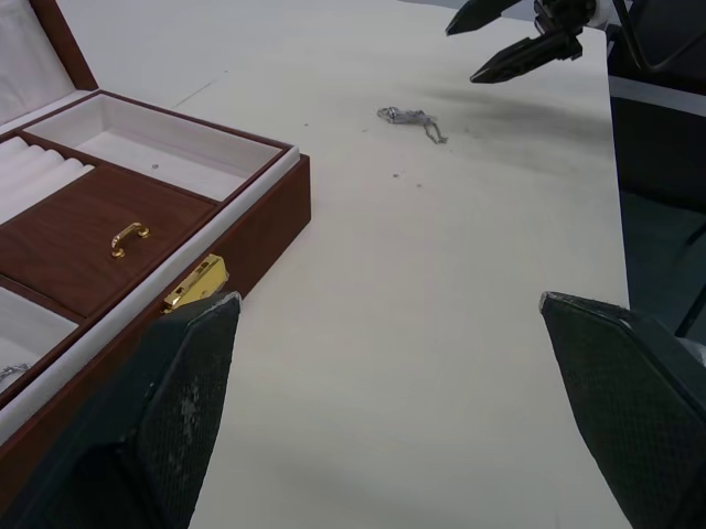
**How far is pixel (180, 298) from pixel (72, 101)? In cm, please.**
19.3 centimeters

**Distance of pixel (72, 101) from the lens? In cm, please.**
28.6 centimeters

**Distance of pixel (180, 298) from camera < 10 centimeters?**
nope

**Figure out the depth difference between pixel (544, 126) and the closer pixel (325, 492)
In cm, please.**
22.5 centimeters

